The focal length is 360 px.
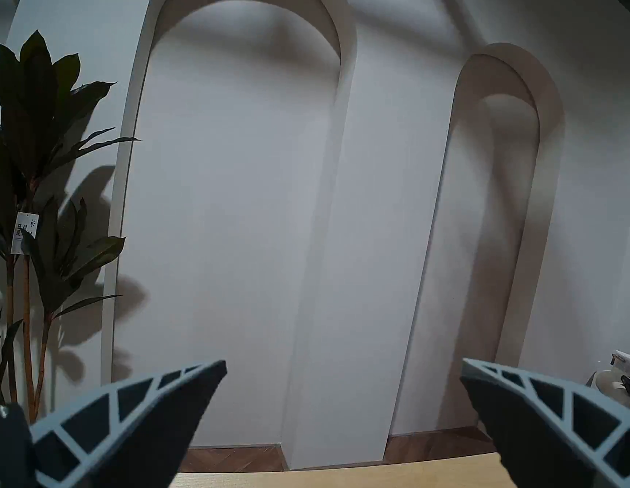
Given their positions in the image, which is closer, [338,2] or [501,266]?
[338,2]

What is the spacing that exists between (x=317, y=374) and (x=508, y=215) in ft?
4.69

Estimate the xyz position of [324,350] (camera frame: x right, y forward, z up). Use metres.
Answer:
(0.037, 1.514, -0.459)

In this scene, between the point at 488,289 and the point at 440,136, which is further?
the point at 488,289

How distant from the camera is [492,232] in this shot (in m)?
1.94

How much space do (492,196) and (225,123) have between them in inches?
57.25

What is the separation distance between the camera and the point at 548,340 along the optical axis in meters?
1.93

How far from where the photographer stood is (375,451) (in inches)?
65.02

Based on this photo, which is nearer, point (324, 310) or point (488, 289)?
point (324, 310)

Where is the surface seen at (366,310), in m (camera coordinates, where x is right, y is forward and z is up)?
(0.224, 1.552, -0.295)

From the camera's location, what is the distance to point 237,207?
1.54m

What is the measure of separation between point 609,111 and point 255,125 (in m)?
2.16

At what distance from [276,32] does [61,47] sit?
0.83m

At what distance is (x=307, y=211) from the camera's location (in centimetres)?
162.5

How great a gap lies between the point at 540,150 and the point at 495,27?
0.77 meters

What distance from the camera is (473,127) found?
1833 mm

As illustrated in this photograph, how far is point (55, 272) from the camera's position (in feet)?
3.61

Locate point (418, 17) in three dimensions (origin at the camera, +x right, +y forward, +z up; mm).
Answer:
(437, 1465, 998)

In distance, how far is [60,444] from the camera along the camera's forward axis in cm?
6.4

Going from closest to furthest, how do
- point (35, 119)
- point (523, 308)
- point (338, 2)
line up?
1. point (35, 119)
2. point (338, 2)
3. point (523, 308)

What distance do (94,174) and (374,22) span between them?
1221 millimetres

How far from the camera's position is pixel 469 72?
1789 millimetres

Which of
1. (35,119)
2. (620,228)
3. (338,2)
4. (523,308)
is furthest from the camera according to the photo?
(620,228)
